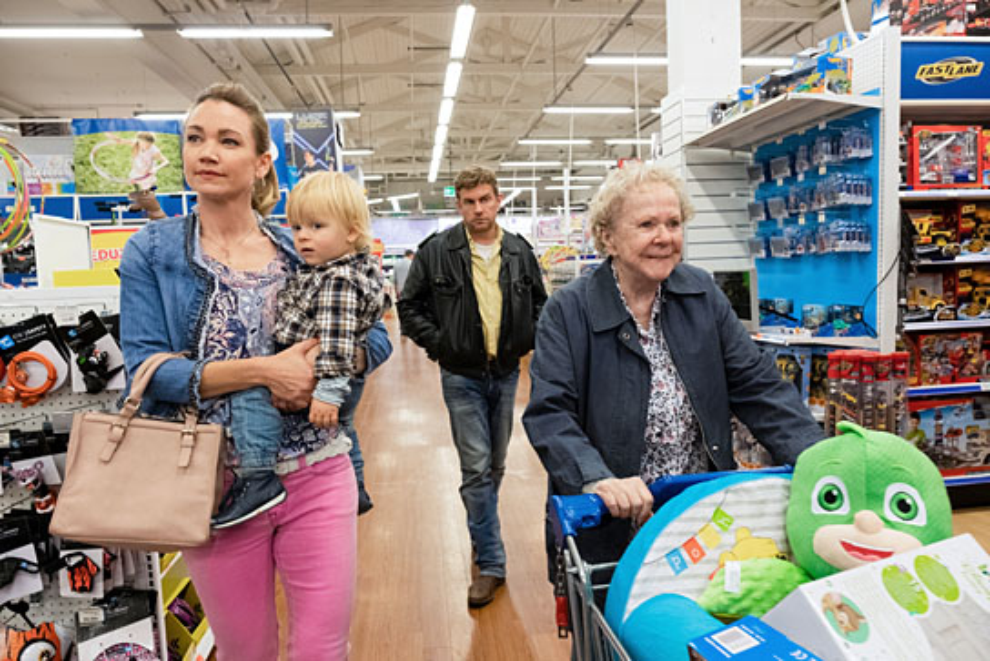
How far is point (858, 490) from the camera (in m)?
1.005
